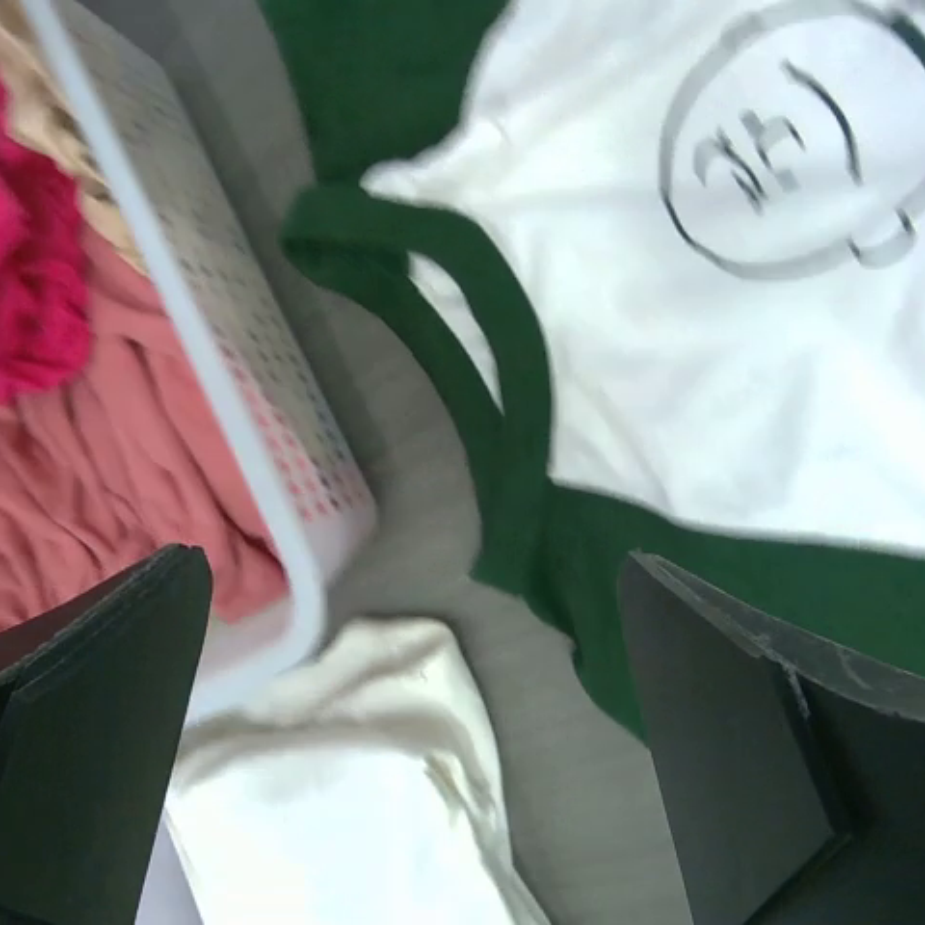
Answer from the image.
The white shirt located at [777, 288] doesn't move. Which way, right or left, does the green shirt located at [448, 328] need to travel in the image to reach it?
Answer:
right
keeping the gripper still, which horizontal direction in the frame should the cream shirt located at [351, 771] go to line up with it?
Answer:
right
Regarding the picture, is the cream shirt located at [351, 771] down or up from the white shirt located at [777, 288]?
Answer:
down
Will moving the gripper forward by 100 mm overshoot the white shirt located at [777, 288] at the fingertips? Write 1 for yes and 0 for no.
Answer:
0
In the photo, compared with the cream shirt located at [351, 771], is the green shirt located at [448, 328] down or up?
Answer:
up
